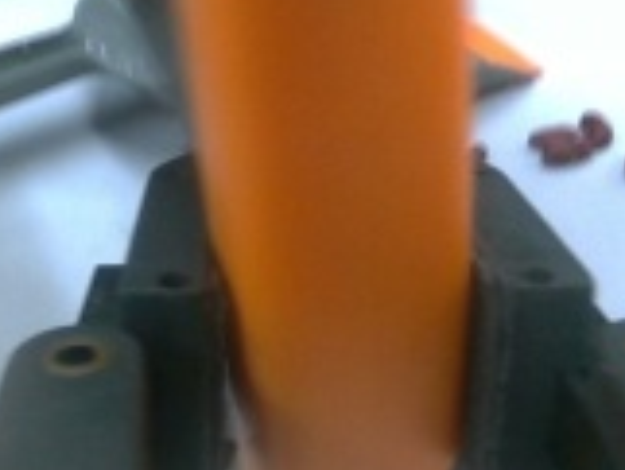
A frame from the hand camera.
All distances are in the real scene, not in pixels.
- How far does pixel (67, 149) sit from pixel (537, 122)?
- 177 mm
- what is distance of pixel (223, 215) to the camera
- 79 mm
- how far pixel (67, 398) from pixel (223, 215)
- 24 mm
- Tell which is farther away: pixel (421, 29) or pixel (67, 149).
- pixel (67, 149)
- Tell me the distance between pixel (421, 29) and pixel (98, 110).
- 293 mm
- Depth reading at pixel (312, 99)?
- 70 mm
